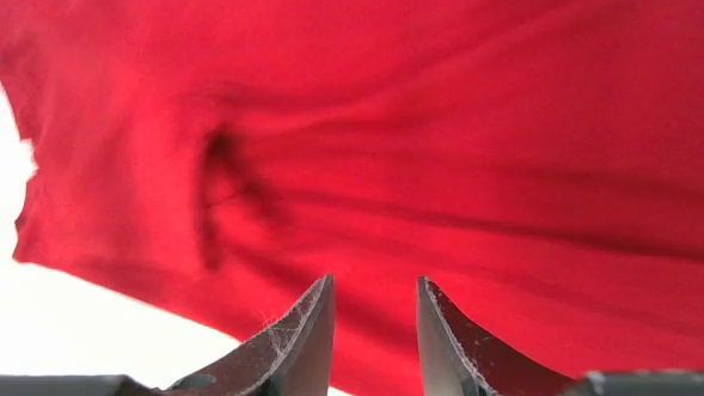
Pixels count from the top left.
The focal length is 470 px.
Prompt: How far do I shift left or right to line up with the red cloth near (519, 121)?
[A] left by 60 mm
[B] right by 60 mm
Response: B

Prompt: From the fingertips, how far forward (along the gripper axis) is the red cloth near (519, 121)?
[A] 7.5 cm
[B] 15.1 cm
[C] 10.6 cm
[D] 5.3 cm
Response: A

